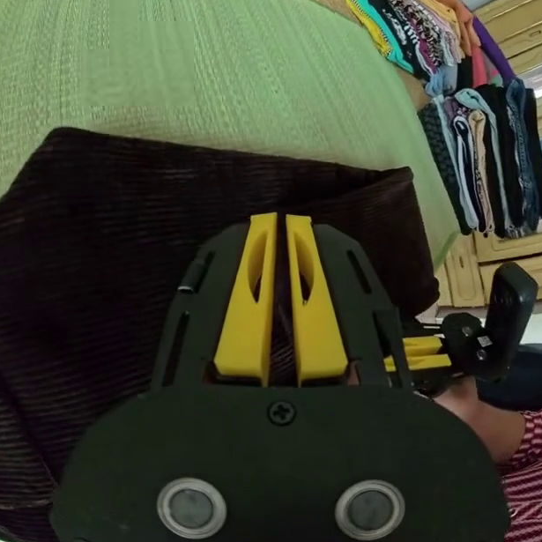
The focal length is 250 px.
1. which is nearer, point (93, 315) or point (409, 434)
Point (409, 434)
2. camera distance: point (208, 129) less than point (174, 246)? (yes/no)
No
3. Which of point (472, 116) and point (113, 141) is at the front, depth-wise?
Point (113, 141)
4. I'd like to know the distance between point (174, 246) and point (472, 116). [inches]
28.9 inches
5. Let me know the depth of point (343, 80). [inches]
14.2 inches
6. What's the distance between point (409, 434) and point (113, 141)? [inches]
8.7 inches
